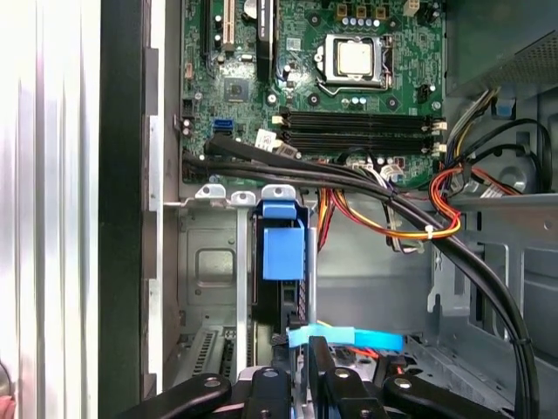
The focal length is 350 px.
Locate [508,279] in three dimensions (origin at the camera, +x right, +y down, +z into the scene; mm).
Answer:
(165, 47, 245)

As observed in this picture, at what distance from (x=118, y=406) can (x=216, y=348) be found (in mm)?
122

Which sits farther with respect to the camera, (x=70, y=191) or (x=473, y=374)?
(x=70, y=191)

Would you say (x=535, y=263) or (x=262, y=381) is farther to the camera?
(x=535, y=263)

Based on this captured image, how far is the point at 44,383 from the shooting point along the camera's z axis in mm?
321

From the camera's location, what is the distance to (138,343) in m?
0.156

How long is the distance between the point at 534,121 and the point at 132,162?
0.331 meters

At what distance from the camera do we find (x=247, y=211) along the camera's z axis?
179 millimetres

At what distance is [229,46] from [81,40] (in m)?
0.143

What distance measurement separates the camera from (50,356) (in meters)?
0.321

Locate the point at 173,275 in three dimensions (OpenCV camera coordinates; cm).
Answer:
(-9.4, 5.5, 30.8)

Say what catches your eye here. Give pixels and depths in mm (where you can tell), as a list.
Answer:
- flat blue cable (349, 335)
- disk (283, 248): 176 mm

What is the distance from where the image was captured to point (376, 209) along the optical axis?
13.50 inches

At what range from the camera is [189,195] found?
0.314 metres

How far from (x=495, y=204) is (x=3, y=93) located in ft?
1.432

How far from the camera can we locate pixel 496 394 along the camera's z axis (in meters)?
0.241

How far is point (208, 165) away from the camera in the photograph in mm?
267

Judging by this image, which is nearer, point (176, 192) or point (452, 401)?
point (452, 401)
